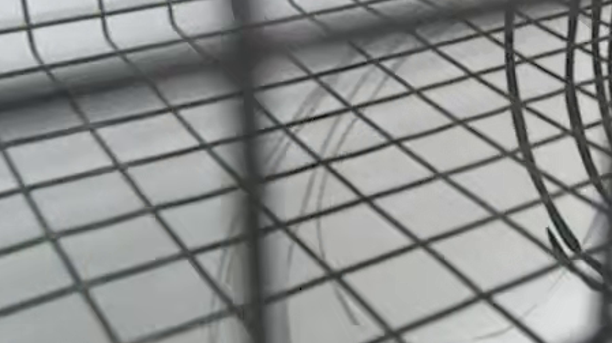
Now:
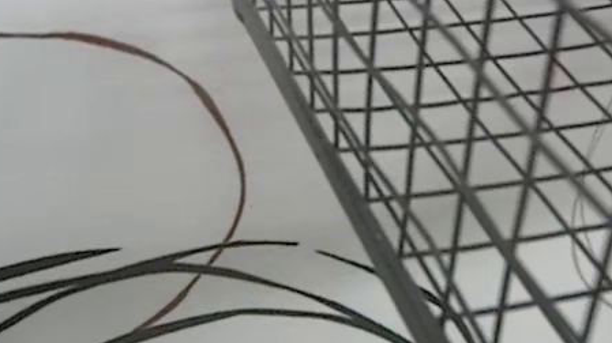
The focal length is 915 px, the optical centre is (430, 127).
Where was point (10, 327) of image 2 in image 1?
out of view
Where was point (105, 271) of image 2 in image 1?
out of view
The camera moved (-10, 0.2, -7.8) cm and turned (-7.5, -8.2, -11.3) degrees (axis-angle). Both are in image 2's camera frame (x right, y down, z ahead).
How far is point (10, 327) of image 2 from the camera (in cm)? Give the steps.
Same point in image 1: out of view, so can't triangulate
Depth ≈ 28.2 cm
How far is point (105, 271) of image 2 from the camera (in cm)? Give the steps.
Same point in image 1: out of view, so can't triangulate
Depth ≈ 28.6 cm
